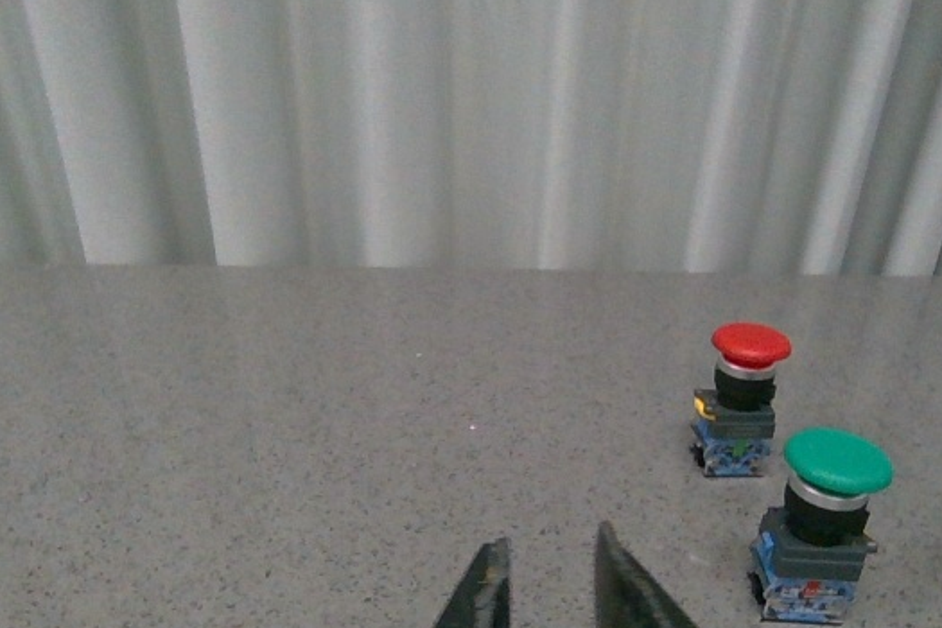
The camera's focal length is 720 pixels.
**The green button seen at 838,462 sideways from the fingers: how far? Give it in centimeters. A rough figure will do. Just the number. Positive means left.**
-13

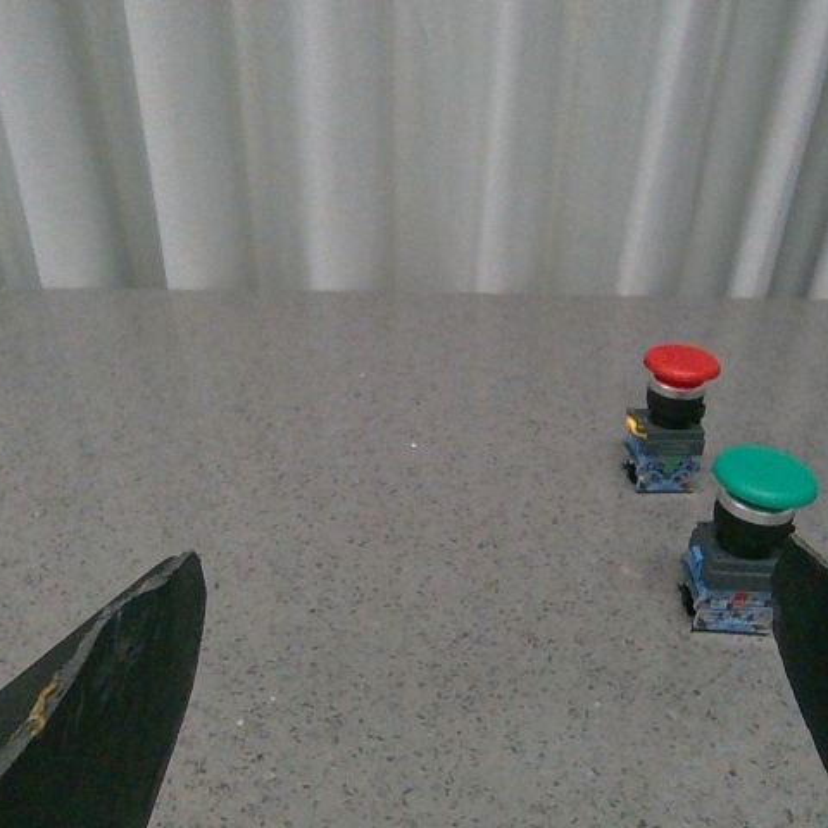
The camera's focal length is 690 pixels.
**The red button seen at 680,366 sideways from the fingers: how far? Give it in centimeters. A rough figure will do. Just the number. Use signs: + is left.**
-13

